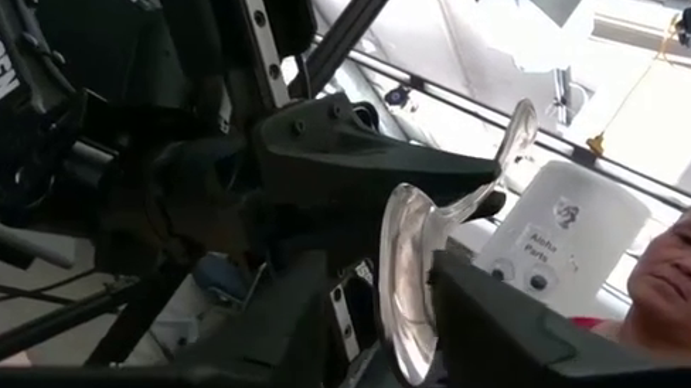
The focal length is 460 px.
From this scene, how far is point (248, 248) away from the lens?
0.617 ft

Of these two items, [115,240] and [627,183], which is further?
[627,183]

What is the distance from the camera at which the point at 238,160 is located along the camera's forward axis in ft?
0.602

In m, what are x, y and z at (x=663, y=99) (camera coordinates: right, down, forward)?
(1.978, -0.586, 2.852)

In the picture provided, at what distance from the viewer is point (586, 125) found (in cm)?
336.9

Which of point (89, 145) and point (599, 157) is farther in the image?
point (599, 157)

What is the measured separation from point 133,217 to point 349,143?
131 mm

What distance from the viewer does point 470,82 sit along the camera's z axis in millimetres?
3997

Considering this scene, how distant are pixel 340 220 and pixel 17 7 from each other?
27.6 cm

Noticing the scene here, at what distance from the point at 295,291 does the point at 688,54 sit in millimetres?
3275

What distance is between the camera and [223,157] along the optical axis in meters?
0.185

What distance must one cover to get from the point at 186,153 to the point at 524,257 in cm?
307.5

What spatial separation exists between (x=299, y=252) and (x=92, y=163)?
0.141 metres

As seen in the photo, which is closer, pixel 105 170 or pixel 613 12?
pixel 105 170

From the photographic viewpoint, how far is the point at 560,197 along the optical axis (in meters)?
3.020

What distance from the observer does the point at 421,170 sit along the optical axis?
0.483ft

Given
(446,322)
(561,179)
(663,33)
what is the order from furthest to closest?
(561,179), (663,33), (446,322)

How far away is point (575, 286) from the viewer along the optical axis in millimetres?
2827

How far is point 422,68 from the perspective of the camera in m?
4.194

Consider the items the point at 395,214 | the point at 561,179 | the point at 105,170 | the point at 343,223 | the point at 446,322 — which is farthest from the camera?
the point at 561,179

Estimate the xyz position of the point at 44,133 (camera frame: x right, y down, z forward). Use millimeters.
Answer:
(-158, -32, 236)

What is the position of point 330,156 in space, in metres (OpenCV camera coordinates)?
(-0.005, -0.013, 0.159)

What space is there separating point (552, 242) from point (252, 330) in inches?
125.64
